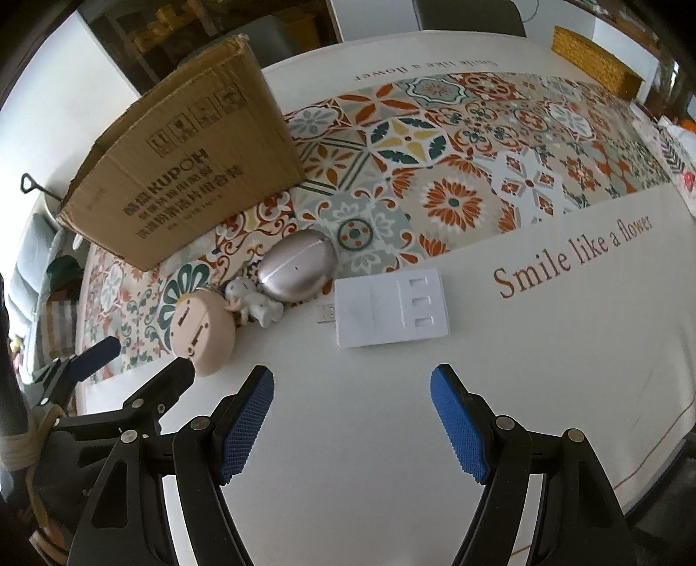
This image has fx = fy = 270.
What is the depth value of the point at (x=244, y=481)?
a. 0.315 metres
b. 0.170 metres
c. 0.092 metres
b

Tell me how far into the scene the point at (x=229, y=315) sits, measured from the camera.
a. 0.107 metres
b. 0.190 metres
b

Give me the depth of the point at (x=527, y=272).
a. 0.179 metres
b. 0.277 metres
a

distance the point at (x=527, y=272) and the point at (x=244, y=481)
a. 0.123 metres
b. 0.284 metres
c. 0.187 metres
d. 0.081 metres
b

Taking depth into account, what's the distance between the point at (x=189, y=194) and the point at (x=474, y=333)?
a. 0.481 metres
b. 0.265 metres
b

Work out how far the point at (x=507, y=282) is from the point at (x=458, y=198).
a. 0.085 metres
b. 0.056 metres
a

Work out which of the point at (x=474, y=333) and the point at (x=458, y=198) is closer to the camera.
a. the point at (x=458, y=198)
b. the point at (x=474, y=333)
b

